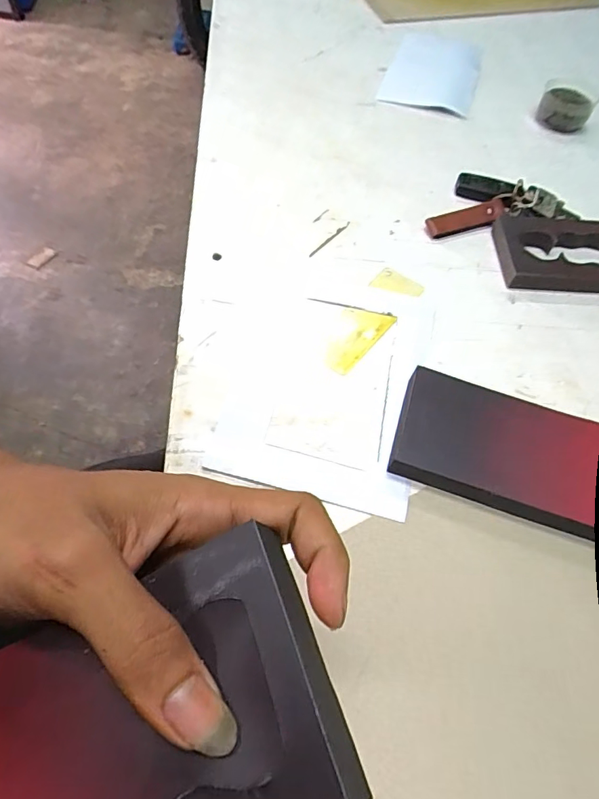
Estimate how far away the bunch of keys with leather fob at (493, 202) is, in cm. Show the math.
Edge pixels: (427, 235), (578, 214)
Physical span ~ 14.6 cm
Span in pixels = sqrt((578 - 427)**2 + (235 - 214)**2) = 152 px
Focal length ~ 480 px
Depth = focal length * physical span / span in pixels = 480 * 14.6 / 152 = 46.1 cm
